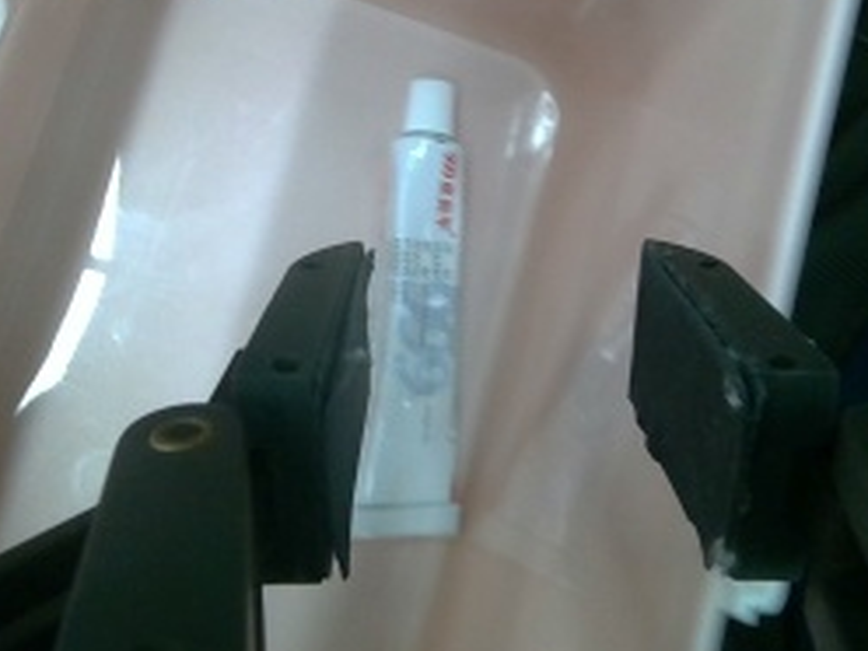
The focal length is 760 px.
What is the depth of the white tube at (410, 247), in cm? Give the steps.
Physical span ≈ 13.1 cm
Edges: (405, 534), (414, 83)
Span in pixels = sqrt((414 - 405)^2 + (534 - 83)^2) = 451 px
Distance = focal length * physical span / span in pixels = 760 * 13.1 / 451 = 22.1 cm
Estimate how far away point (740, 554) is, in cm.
7.6
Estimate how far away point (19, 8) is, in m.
0.206
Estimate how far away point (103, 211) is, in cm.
21.0
